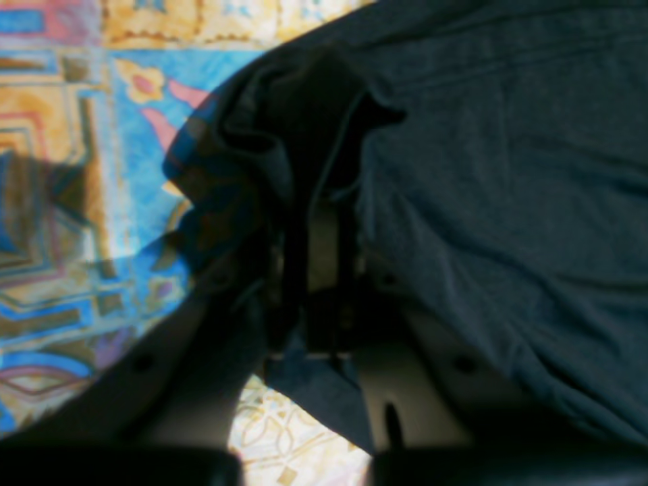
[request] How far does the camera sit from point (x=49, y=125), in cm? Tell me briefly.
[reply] Point (x=49, y=125) appears at a camera distance of 10.8cm.
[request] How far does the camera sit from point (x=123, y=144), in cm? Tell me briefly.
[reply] Point (x=123, y=144) appears at a camera distance of 11.7cm.
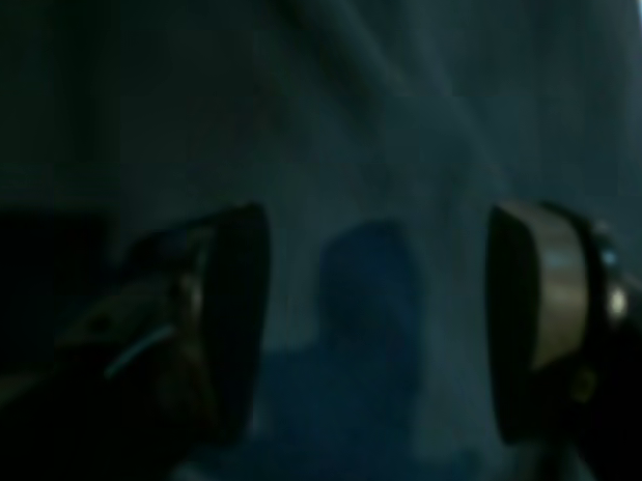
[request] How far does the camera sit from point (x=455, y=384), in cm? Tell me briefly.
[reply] Point (x=455, y=384) appears at a camera distance of 16.6cm.
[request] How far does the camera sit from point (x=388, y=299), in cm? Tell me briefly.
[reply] Point (x=388, y=299) appears at a camera distance of 16.3cm.
